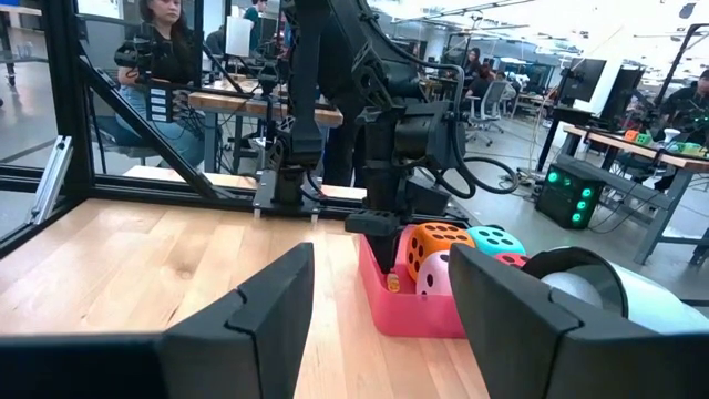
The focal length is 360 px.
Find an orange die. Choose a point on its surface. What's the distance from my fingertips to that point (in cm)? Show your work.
Where the fingertips would meet: pixel (387, 257), depth ≈ 10.9 cm
Orange die: pixel (434, 236), depth ≈ 52.4 cm
Ahead = object depth - fingertip depth = 52.4 - 10.9 = 41.5 cm
Right of the fingertips ≈ 10.9 cm
Down from the fingertips ≈ 4.0 cm
Distance = √(ahead² + right² + down²) = √(41.5² + 10.9² + 4.0²) = 43.1 cm
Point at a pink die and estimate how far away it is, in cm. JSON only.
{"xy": [432, 283], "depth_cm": 44.9}
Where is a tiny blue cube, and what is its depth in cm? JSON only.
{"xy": [495, 242], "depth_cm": 53.1}
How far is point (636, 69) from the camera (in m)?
3.399
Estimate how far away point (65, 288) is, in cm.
41.8
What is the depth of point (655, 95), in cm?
330.0
